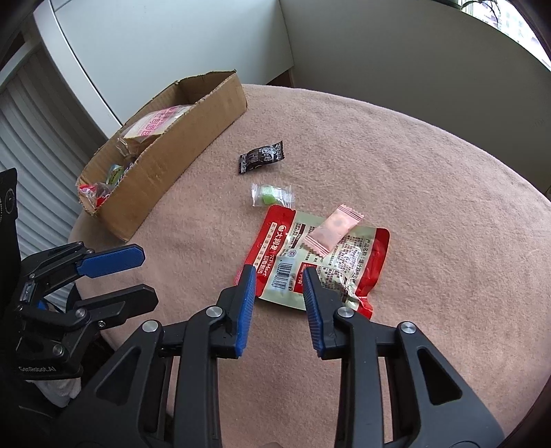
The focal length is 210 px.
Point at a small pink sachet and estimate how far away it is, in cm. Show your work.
Pixel: (334, 228)
Edge pixels: (324, 220), (341, 238)
Apparent span = sqrt((341 - 324)^2 + (238 - 220)^2) = 25 px
Physical span: about 1.8 cm
Depth = focal length * physical span / apparent span = 210 * 1.8 / 25 = 15.1 cm
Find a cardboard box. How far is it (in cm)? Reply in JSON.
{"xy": [193, 137], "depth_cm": 22.2}
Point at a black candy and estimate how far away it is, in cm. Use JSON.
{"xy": [262, 157], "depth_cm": 20.7}
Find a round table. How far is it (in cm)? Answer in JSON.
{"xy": [430, 165], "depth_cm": 17.0}
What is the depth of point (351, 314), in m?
0.072
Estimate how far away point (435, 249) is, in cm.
13.3
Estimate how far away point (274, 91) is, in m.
0.294
